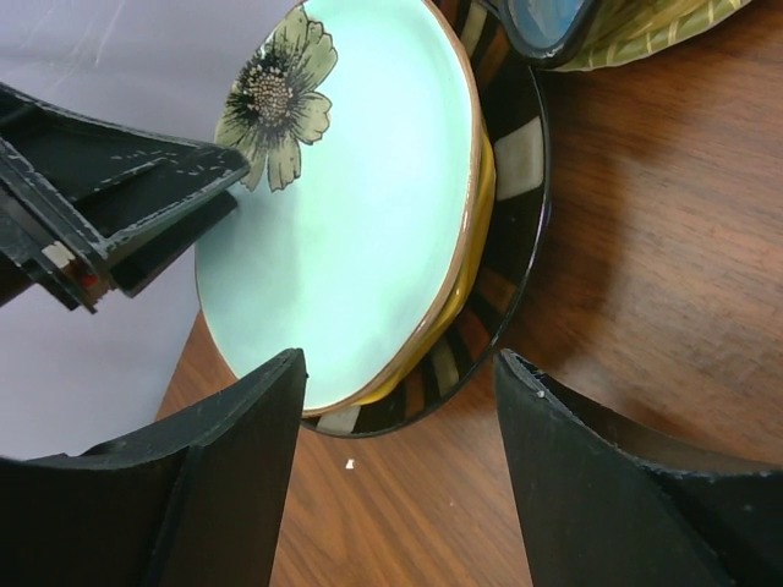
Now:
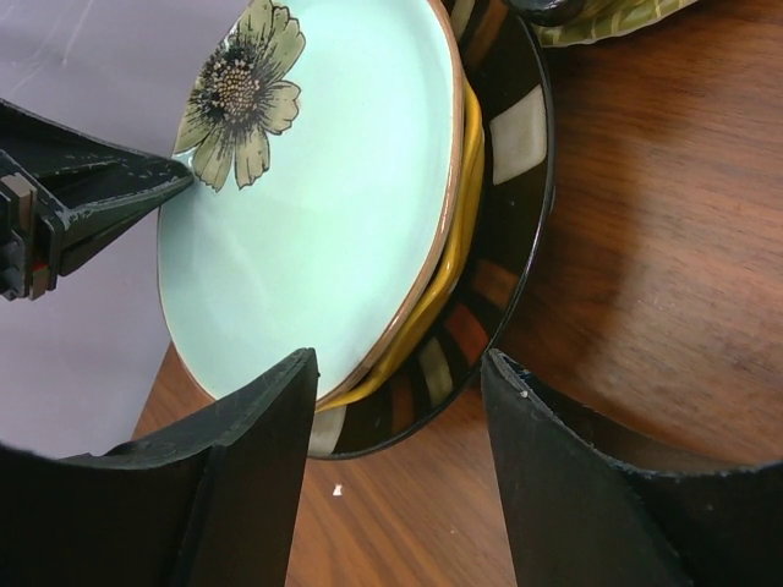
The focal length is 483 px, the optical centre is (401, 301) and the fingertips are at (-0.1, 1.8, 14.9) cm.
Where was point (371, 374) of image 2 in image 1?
[396, 372]
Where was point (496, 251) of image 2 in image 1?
[498, 261]
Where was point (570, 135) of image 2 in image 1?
[568, 151]
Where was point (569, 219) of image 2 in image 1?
[564, 230]
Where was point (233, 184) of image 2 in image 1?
[265, 186]
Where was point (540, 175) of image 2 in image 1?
[536, 202]
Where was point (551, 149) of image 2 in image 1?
[547, 175]
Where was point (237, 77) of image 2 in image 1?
[272, 83]
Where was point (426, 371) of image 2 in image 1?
[436, 365]
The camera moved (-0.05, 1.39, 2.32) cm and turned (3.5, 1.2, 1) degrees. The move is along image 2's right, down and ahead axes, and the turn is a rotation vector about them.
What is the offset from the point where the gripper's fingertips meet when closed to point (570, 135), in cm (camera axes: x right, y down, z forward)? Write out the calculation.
Match in image 1: (568, 151)
Lens distortion: small
With the camera's turn undone = (568, 151) rotated by (-3.5, -1.2, -1) degrees = (552, 181)
Parallax in y = 181 - 135 = 46 px
Pixels from centre = 181 - 301 = -120 px
Depth = (focal length * move down - pixels from centre * move ahead) / parallax = (483 * 1.39 - (-120) * 2.32) / 46 = (671.37 - (-278.4)) / 46 = 949.77 / 46 = 20.6 cm
Right of the camera ≈ 7.3 cm
Down from the camera ≈ -7.2 cm
From the fingertips = (right, down, depth) - fingertips = (7.3, -7.2, 20.6) - (-0.1, 1.8, 14.9) = (7.4, -9.0, 5.7) cm
If I closed now, would that point be between the fingertips? no
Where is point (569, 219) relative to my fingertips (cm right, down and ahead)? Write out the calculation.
Match in image 1: (564, 230)
Lens distortion: small
With the camera's turn undone = (564, 230) rotated by (-3.5, -1.2, -1) degrees = (551, 258)
Parallax in y = 258 - 219 = 39 px
Pixels from centre = 258 - 301 = -43 px
Depth = (focal length * move down - pixels from centre * move ahead) / parallax = (483 * 1.39 - (-43) * 2.32) / 39 = (671.37 - (-99.76)) / 39 = 771.13 / 39 = 19.8 cm
Right of the camera = (x - centre x) * depth / focal length = (569 - 401) * 19.8 / 483 = 6.9 cm
Down from the camera = (y - centre y) * depth / focal length = (219 - 301) * 19.8 / 483 = -3.4 cm
From the fingertips = (right, down, depth) - fingertips = (6.9, -3.4, 19.8) - (-0.1, 1.8, 14.9) = (7.0, -5.2, 4.9) cm
If I closed now, would that point be between the fingertips? no
